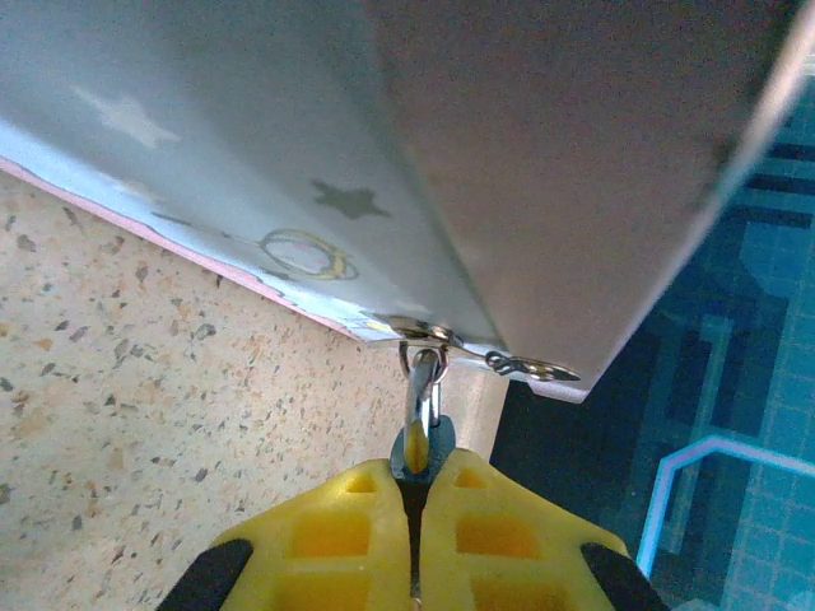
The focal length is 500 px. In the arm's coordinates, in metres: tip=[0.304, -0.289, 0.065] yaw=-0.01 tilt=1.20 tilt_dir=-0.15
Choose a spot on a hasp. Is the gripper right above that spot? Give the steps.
Hasp: at (427, 337)
Where the gripper would land: (190, 408)
Offset right in the picture ~ 0.019 m
Offset up in the picture ~ 0.020 m
Picture right, in the arm's axes = (cos(yaw), sin(yaw)) = (cos(-0.01), sin(-0.01)) = (1.000, -0.010)
Picture up, in the arm's axes = (-sin(yaw), cos(yaw)) = (0.010, 1.000)
Move = offset right * picture right + offset up * picture up = 0.019 * (1.000, -0.010) + 0.020 * (0.010, 1.000) = (0.019, 0.020) m
Goal = tip + move = (0.304, -0.289) + (0.019, 0.020) = (0.323, -0.269) m
Distance to move = sqrt(0.019**2 + 0.020**2) = 0.028 m
Lined up (within 0.02 m)? 0.028 >= 0.02, so no
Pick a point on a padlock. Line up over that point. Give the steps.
Padlock: at (423, 387)
Where the gripper would land: (190, 408)
Offset right in the picture ~ 0.009 m
Offset up in the picture ~ 0.016 m
Picture right, in the arm's axes = (cos(yaw), sin(yaw)) = (cos(-0.01), sin(-0.01)) = (1.000, -0.010)
Picture up, in the arm's axes = (-sin(yaw), cos(yaw)) = (0.010, 1.000)
Move = offset right * picture right + offset up * picture up = 0.009 * (1.000, -0.010) + 0.016 * (0.010, 1.000) = (0.009, 0.016) m
Goal = tip + move = (0.304, -0.289) + (0.009, 0.016) = (0.313, -0.273) m
Distance to move = sqrt(0.009**2 + 0.016**2) = 0.018 m
Lined up before the move (within 0.02 m)? 0.018 < 0.02, so yes
